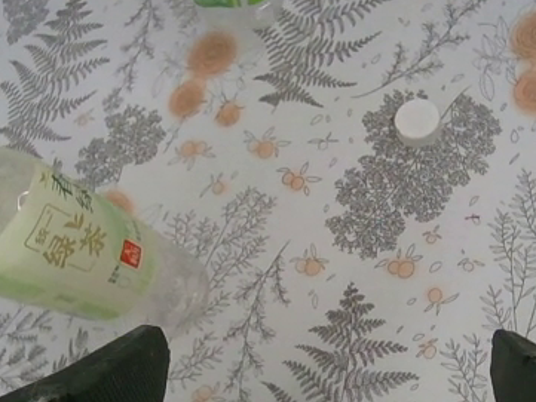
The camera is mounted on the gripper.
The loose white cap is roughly 0.029 metres across.
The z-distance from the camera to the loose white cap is 0.372 metres.
